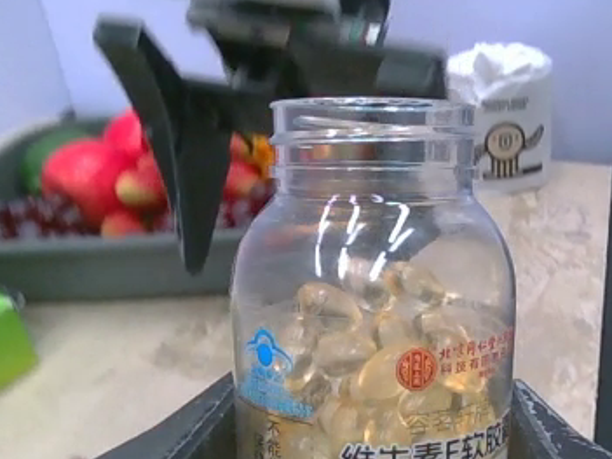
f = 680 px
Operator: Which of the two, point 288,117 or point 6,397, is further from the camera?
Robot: Point 6,397
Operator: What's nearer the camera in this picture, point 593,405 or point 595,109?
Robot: Point 593,405
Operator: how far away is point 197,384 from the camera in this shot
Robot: 0.446 m
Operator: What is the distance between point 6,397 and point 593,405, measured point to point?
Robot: 0.370 m
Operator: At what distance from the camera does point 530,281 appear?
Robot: 0.504 m
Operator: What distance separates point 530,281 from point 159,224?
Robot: 0.298 m
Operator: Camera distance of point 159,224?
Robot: 0.571 m
